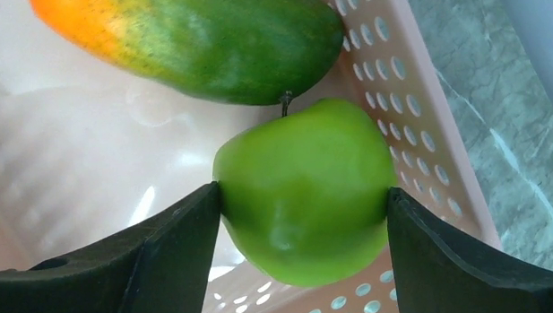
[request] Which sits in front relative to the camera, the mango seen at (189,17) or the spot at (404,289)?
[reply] spot at (404,289)
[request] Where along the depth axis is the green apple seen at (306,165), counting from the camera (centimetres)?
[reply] 13.0
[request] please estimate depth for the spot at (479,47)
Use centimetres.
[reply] 20.4
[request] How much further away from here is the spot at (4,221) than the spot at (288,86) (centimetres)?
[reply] 4.9
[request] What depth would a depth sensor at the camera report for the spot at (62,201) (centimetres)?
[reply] 20.8
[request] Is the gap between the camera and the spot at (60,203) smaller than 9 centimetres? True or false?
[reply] false
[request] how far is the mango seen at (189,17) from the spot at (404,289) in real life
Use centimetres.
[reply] 11.7
